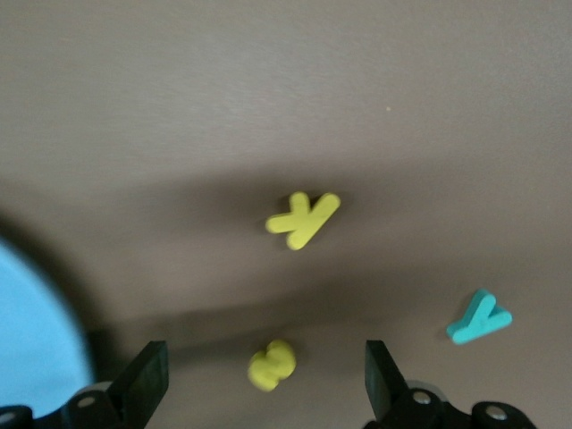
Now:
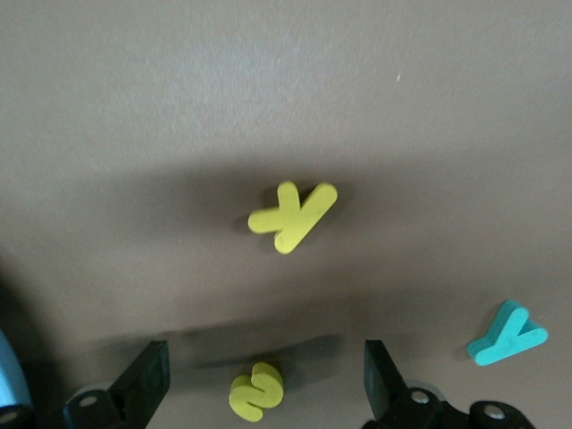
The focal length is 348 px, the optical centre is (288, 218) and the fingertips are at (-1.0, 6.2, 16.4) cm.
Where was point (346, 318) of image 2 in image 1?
[347, 303]
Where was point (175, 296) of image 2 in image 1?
[207, 283]
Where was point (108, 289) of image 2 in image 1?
[153, 277]
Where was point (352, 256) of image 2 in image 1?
[352, 251]
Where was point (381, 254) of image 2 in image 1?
[375, 250]
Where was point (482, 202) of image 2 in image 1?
[458, 208]
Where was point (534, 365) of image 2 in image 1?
[502, 344]
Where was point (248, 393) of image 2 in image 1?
[264, 366]
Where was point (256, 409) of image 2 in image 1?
[270, 380]
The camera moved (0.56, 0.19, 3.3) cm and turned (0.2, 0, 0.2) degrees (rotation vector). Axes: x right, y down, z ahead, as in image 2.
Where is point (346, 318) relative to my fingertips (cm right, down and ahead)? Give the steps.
In image 1: (347, 303)
Lens distortion: small
With the camera's turn undone = (347, 303) rotated by (-0.2, 0, -0.2) degrees = (347, 304)
Parallax in y = 304 - 318 = -14 px
Pixels from centre = 304 - 218 = 86 px
Depth = (focal length * move down - pixels from centre * move ahead) / parallax = (348 * 0.19 - 86 * 3.3) / (-14) = (66.12 - 283.8) / (-14) = -217.68 / (-14) = 15.5 cm
Right of the camera = (x - centre x) * depth / focal length = (346 - 288) * 15.5 / 348 = 2.6 cm
Down from the camera = (y - centre y) * depth / focal length = (318 - 218) * 15.5 / 348 = 4.5 cm
Offset = (right, down, depth) - fingertips = (2.6, 4.5, 15.5) - (-1.0, 6.2, 16.4) = (3.6, -1.7, -0.9) cm
Would the fingertips close on that exact spot? maybe
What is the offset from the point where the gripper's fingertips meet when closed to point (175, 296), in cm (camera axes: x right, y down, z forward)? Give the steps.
In image 1: (207, 283)
Lens distortion: small
With the camera's turn undone = (207, 283) rotated by (-0.2, 0, -0.2) degrees = (207, 285)
Parallax in x = 207 - 175 = 32 px
Pixels from centre = 207 - 288 = -81 px
Depth = (focal length * move right - pixels from centre * move ahead) / parallax = (348 * 0.56 - (-81) * 3.3) / 32 = (194.88 - (-267.3)) / 32 = 462.18 / 32 = 14.4 cm
Right of the camera = (x - centre x) * depth / focal length = (175 - 288) * 14.4 / 348 = -4.7 cm
Down from the camera = (y - centre y) * depth / focal length = (296 - 218) * 14.4 / 348 = 3.2 cm
Offset = (right, down, depth) - fingertips = (-4.7, 3.2, 14.4) - (-1.0, 6.2, 16.4) = (-3.7, -3.0, -2.0) cm
Would the fingertips close on that exact spot? no
